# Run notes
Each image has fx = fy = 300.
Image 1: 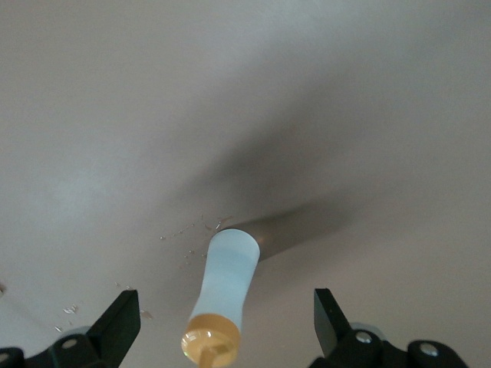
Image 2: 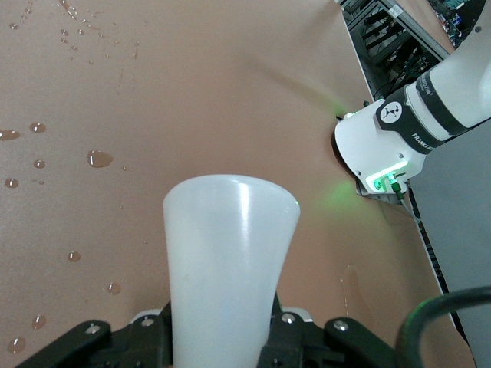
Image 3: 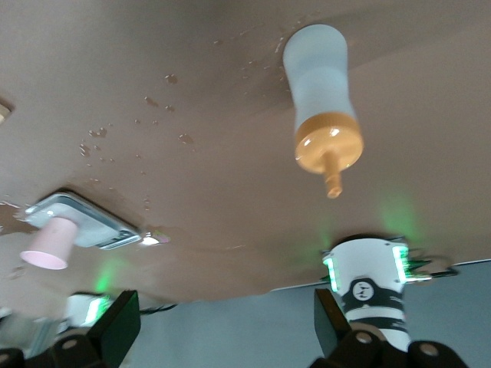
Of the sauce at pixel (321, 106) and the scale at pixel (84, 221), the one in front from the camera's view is the sauce.
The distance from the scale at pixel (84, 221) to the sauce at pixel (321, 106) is 22 in.
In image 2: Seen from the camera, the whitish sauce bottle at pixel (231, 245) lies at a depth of 5 in.
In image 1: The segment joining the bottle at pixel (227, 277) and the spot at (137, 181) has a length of 7 in.
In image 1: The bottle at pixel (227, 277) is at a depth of 13 in.
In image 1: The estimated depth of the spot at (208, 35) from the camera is 12 in.
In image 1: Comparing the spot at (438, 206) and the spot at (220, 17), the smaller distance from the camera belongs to the spot at (220, 17).
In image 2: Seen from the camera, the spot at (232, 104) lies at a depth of 18 in.
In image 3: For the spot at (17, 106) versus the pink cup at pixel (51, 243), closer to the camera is the spot at (17, 106).
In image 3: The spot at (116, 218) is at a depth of 26 in.
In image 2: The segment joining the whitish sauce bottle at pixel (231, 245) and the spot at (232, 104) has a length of 14 in.
